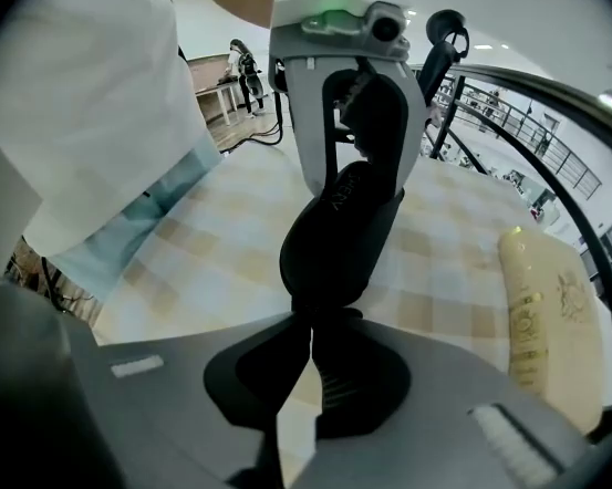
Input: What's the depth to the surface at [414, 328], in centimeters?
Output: 10.9
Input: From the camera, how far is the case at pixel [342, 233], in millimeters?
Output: 104
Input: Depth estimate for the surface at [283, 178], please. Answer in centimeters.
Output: 22.0
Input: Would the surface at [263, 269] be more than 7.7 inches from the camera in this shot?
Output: no
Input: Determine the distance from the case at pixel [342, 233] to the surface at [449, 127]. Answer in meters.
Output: 1.199
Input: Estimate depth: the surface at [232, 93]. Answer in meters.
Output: 2.414
